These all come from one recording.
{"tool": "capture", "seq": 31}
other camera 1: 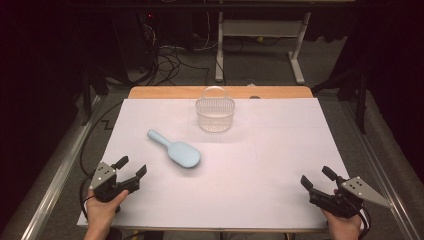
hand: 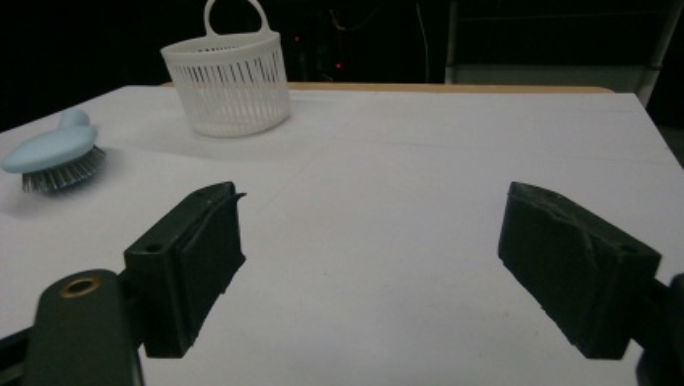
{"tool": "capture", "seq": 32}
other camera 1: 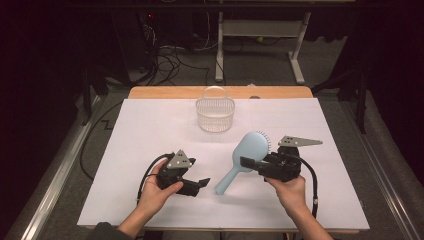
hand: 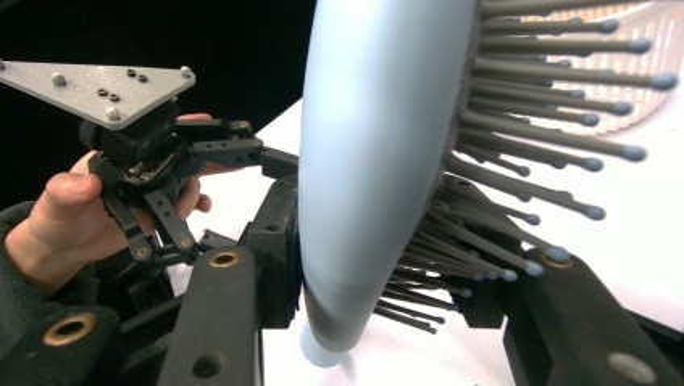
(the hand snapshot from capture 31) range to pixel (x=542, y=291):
82 millimeters.
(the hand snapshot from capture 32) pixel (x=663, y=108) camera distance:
249 millimeters.
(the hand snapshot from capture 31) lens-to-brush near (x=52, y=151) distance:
299 millimeters.
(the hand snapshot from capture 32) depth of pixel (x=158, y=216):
206 millimeters.
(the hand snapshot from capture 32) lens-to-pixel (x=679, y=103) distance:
246 millimeters.
